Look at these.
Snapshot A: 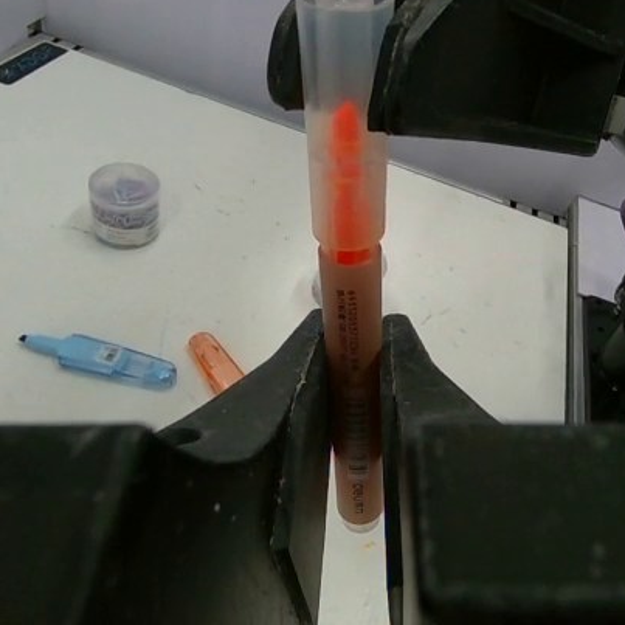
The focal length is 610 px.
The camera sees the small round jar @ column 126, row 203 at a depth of 51.6 centimeters.
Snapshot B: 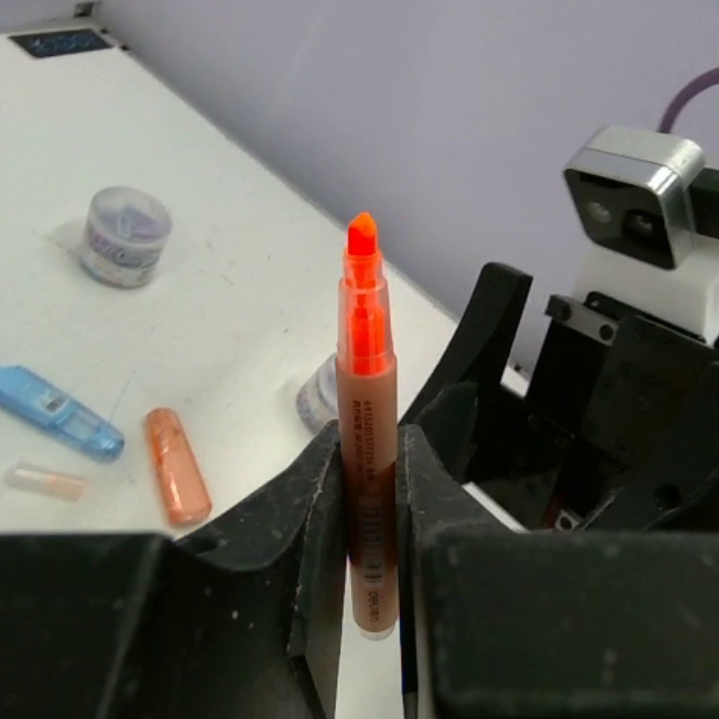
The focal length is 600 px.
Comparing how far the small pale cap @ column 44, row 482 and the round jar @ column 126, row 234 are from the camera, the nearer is the small pale cap.
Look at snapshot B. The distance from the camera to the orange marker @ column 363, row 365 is 10.2 centimeters.
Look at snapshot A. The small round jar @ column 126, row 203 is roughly 5.5 centimeters across.
